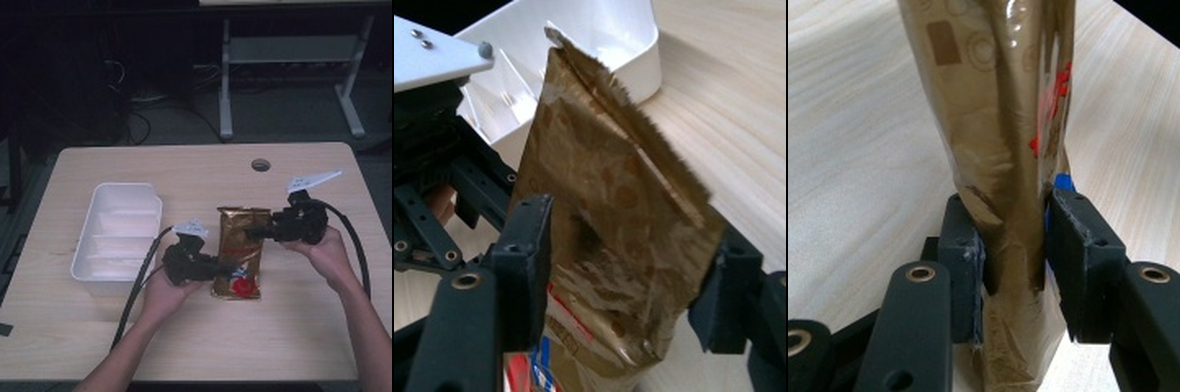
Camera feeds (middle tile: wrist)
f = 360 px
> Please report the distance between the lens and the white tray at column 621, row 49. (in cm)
38.0
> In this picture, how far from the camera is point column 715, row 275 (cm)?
7.6
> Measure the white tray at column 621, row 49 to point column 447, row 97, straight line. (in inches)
10.1
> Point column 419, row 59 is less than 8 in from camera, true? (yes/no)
yes
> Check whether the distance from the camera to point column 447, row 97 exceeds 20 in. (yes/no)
no
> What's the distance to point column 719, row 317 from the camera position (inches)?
3.0
